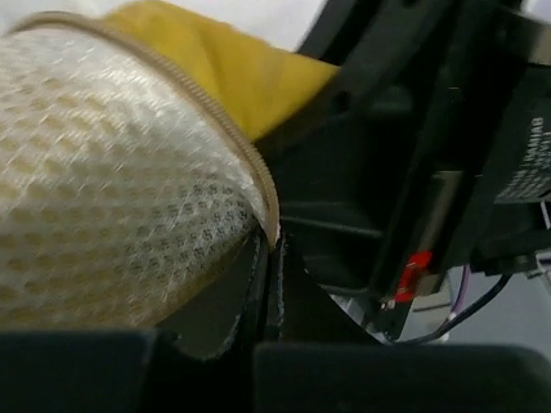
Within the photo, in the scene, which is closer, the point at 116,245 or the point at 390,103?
the point at 116,245

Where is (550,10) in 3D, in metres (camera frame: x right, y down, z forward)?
(0.326, -0.232, 0.570)

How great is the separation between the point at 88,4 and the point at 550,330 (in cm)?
78.0

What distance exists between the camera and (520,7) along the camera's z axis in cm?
12.8

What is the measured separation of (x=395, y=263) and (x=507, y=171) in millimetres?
44

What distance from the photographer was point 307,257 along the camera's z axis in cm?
16.6

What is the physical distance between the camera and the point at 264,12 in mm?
442

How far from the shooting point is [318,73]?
14.5cm

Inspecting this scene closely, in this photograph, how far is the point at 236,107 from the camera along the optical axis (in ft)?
0.452

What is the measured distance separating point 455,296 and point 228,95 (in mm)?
488

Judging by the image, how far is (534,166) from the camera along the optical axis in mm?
156

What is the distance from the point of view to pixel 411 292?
0.530 feet

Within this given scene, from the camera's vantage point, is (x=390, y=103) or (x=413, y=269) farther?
(x=413, y=269)

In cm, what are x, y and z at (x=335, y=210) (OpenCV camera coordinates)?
(1.9, 0.1, 15.6)

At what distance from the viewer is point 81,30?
0.369 ft

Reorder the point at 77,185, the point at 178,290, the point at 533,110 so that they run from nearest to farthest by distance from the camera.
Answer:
the point at 77,185 < the point at 178,290 < the point at 533,110

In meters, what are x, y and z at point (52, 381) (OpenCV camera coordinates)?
(-0.014, 0.011, 0.033)

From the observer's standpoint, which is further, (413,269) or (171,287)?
(413,269)

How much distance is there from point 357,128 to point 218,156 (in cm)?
4.5

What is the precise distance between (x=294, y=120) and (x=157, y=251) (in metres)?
0.054

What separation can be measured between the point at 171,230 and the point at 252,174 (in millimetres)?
23

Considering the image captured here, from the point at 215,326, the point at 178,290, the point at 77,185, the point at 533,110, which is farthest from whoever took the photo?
the point at 533,110

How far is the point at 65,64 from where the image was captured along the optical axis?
10.8cm
